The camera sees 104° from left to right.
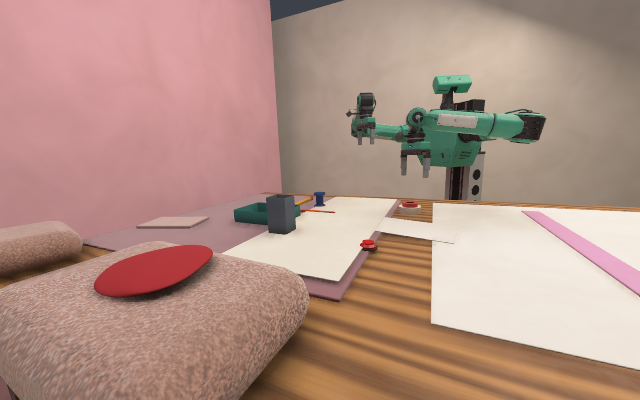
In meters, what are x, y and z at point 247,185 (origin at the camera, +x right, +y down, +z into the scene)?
(-0.690, -0.138, 2.382)

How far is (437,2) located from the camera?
2.284 metres

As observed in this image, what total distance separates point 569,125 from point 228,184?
2901 millimetres

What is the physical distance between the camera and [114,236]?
863 mm

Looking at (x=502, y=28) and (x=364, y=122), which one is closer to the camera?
(x=364, y=122)

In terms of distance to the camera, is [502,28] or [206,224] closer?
[206,224]

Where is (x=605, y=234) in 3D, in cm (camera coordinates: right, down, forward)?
(84.1, 10.2, 73.7)

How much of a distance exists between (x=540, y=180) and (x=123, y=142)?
10.414ft

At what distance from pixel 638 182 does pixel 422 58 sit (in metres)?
2.005

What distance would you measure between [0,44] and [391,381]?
174.8cm

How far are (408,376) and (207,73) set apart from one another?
221.4 centimetres

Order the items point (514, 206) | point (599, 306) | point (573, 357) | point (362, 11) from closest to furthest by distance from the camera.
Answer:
point (573, 357) < point (599, 306) < point (514, 206) < point (362, 11)

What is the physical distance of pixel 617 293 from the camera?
44.8 cm

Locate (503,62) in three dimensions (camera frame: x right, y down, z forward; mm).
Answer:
(1594, -1194, 2173)

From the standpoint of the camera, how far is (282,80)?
10.007ft

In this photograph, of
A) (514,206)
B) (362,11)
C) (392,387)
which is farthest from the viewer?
(362,11)

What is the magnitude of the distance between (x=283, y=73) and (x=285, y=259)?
296.2cm

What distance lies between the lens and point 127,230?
0.929 metres

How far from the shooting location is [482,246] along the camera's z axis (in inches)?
26.77

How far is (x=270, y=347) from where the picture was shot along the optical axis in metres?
0.289

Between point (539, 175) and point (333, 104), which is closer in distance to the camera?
point (539, 175)

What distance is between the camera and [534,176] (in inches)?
87.87

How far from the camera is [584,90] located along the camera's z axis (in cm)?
200.2
